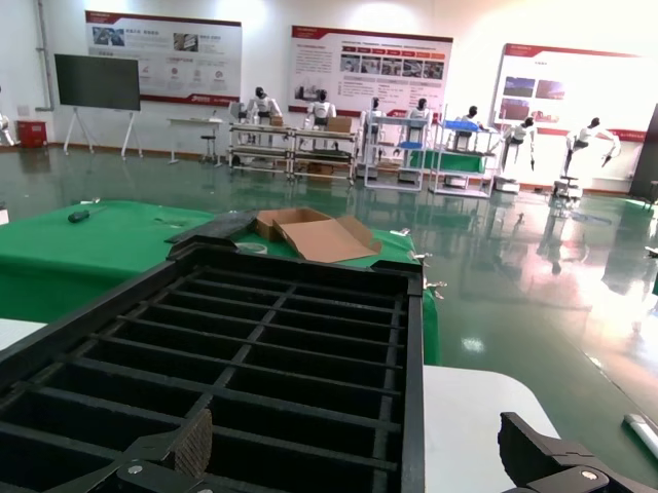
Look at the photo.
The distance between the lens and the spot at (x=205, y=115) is 7.28 m.
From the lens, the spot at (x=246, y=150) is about 6.66 m away.
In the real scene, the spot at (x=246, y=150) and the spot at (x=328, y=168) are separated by 1.39 m, point to point.
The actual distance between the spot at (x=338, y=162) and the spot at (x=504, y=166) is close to 2.69 m.
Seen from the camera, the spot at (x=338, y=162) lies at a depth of 6.47 m.
